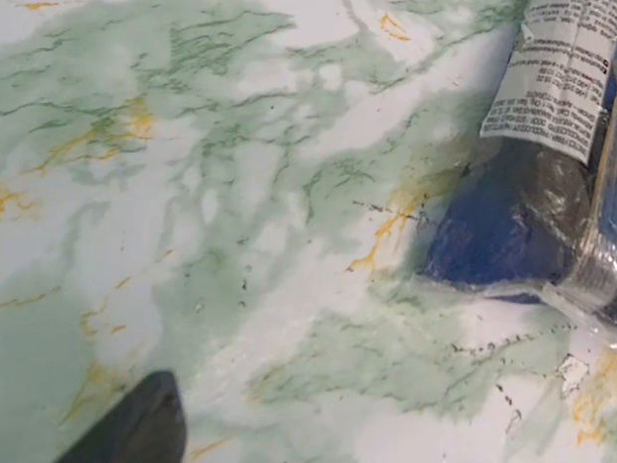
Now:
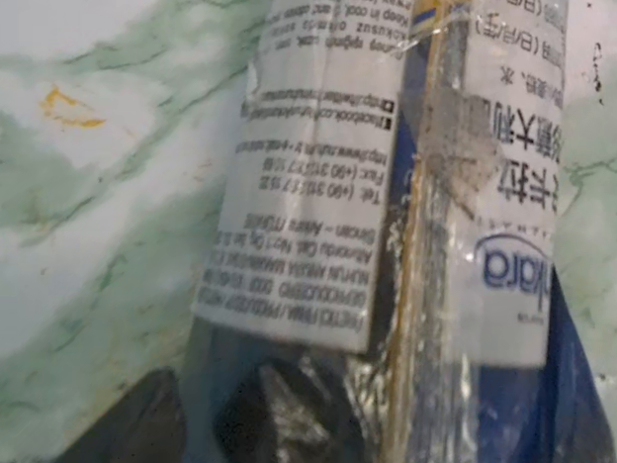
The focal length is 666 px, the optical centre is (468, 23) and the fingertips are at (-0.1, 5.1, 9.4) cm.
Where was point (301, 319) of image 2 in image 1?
[558, 141]
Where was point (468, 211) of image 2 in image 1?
out of view
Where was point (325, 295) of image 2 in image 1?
[572, 134]
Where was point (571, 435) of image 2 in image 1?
out of view
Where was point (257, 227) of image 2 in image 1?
[535, 96]
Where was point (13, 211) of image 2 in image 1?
[365, 74]
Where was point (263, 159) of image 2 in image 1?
[538, 68]
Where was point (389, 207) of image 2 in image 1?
[602, 108]
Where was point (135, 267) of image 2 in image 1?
[423, 122]
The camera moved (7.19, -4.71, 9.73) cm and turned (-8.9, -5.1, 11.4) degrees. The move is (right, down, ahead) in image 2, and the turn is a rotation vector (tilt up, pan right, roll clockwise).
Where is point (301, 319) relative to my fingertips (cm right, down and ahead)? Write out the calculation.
In image 1: (558, 141)
Lens distortion: small
Corrected for the turn = (558, 141) rotated by (8.9, 5.1, -11.4) degrees = (629, 12)
Shift in x = 629 - 301 = 328 px
Pixels from centre = 629 - 468 = 161 px
Depth = (focal length · move right - pixels from centre · move ahead) / shift = (666 · 7.19 - 161 · 9.73) / 328 = (4788.54 - 1566.53) / 328 = 3222.01 / 328 = 9.8 cm
Right of the camera ≈ -2.5 cm
Down from the camera ≈ 4.1 cm
Offset = (right, down, depth) - fingertips = (-2.5, 4.1, 9.8) - (-0.1, 5.1, 9.4) = (-2.4, -1.0, 0.4) cm
Between the fingers? maybe
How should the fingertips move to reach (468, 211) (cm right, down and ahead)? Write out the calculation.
In image 1: out of view, so can't triangulate
Depth ≈ 11.3 cm
Right of the camera ≈ 0.0 cm
Down from the camera ≈ 3.0 cm
Offset = (right, down, depth) - fingertips = (0.0, 3.0, 11.3) - (-0.1, 5.1, 9.4) = (0.1, -2.1, 1.9) cm
Between the fingers? no
